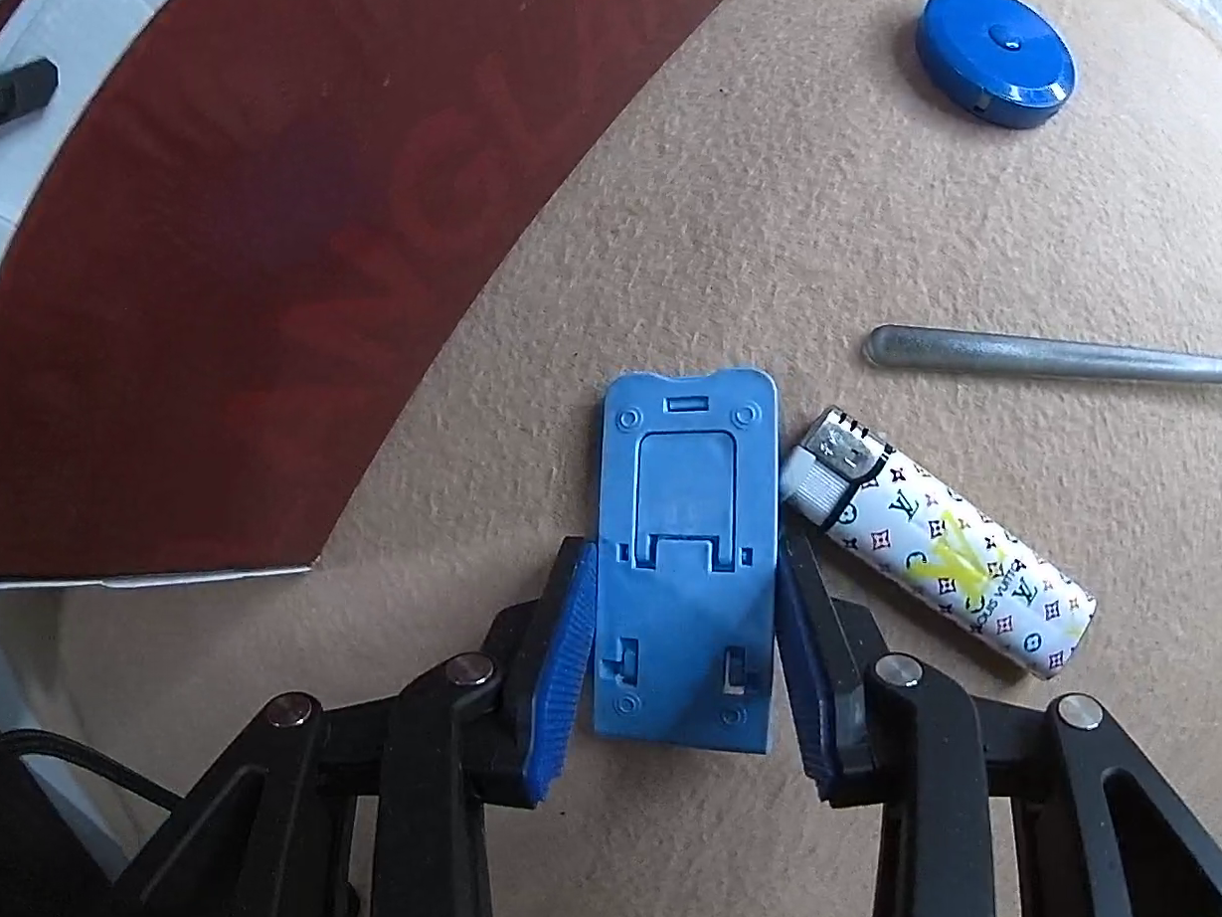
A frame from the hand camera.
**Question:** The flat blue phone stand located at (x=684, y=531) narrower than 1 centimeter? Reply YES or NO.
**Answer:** NO

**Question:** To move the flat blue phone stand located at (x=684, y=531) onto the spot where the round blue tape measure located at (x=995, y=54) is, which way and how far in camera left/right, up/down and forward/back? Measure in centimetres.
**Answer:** right by 9 centimeters, up by 12 centimeters, forward by 2 centimeters

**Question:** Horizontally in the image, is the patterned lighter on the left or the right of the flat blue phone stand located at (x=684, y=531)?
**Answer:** right

